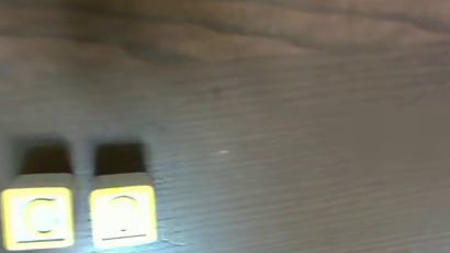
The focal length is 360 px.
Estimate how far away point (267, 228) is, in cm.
22.5
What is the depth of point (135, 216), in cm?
17.5
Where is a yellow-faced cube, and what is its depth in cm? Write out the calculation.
Position in the image: (37, 197)
Endpoints: (35, 175), (40, 248)
Apparent size = √((40 − 35)² + (248 − 175)²) = 73 px
Real size ≈ 3.6 cm
Distance = focal length × real size ÷ apparent size = 360 × 3.6 ÷ 73 = 17.8 cm
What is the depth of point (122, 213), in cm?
17.4
